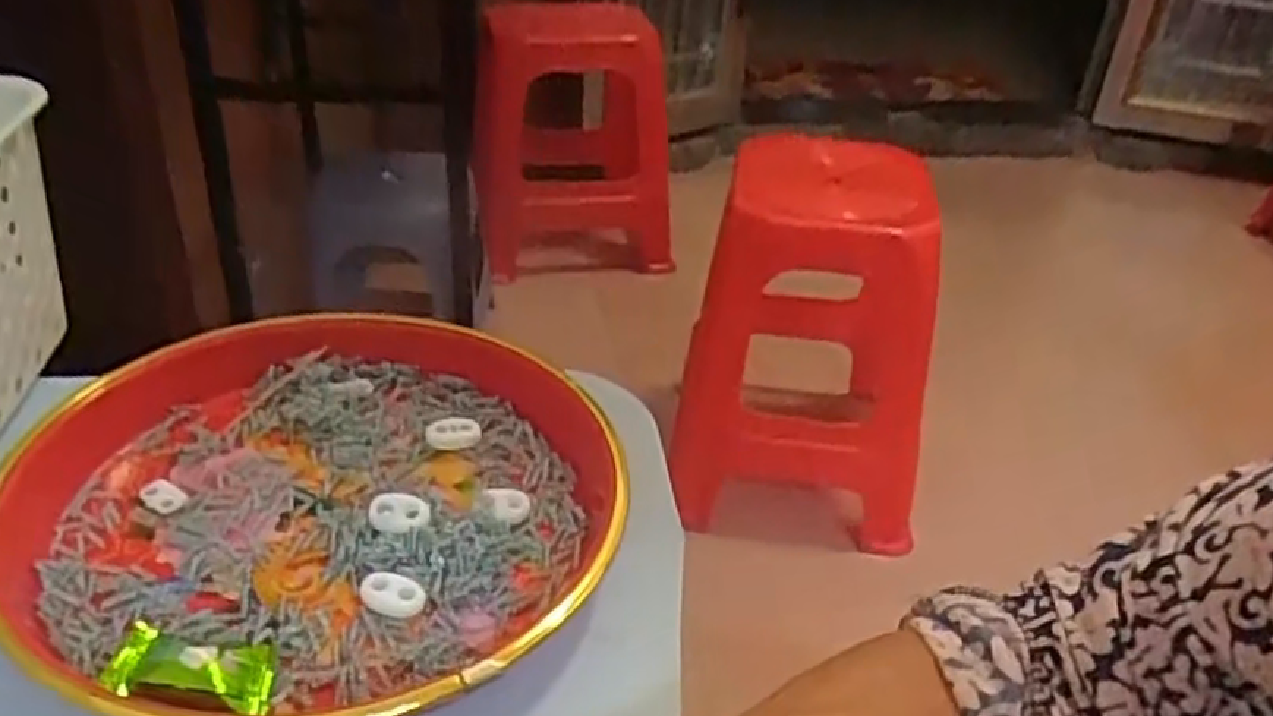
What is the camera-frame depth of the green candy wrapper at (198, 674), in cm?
32.3
